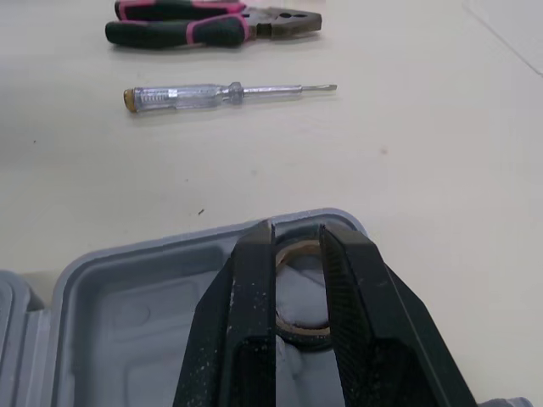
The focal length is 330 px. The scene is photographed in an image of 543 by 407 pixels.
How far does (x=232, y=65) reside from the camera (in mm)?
229

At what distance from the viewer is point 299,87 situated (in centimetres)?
21.3

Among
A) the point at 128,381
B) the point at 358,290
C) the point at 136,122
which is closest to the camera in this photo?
the point at 358,290

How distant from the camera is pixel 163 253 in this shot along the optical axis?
0.439ft

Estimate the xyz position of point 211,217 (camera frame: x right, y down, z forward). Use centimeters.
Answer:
(-2.9, 0.5, 16.0)

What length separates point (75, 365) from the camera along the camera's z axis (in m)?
0.11

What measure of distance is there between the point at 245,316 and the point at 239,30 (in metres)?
0.22

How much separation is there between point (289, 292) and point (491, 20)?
12.43 inches

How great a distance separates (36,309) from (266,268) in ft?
0.33

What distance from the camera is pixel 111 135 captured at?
18.9 centimetres

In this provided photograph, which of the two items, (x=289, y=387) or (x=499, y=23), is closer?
(x=289, y=387)

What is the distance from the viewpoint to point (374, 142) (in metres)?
0.19

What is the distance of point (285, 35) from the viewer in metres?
0.24

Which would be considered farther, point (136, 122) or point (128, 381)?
point (136, 122)

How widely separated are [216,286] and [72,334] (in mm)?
79

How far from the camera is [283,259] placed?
13.8 centimetres

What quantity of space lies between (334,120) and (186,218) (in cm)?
10.8

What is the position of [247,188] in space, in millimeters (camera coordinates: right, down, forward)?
(-13, -10, 171)

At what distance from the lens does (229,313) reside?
62 mm

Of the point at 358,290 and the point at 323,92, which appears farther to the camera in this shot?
the point at 323,92

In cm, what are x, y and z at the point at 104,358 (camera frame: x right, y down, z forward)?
(-6.0, 5.4, 11.8)

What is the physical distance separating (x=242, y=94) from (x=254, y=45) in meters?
0.06

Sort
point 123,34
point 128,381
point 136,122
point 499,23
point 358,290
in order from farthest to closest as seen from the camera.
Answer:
point 499,23 → point 123,34 → point 136,122 → point 128,381 → point 358,290
